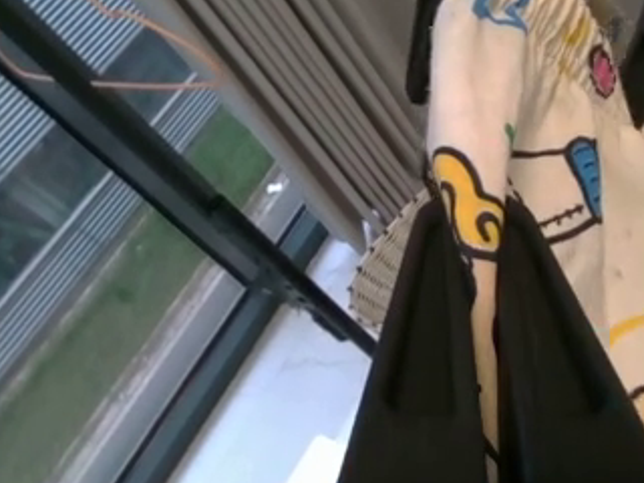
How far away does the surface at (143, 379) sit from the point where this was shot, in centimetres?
158.2 centimetres, roughly.
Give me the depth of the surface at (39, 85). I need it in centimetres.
About 130.7 centimetres from the camera.
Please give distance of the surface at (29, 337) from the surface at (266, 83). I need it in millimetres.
Around 698 millimetres.
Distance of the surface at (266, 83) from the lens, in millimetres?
Its depth is about 1376 millimetres.
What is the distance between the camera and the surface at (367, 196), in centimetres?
Roughly 160.1 centimetres.
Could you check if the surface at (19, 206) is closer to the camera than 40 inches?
No
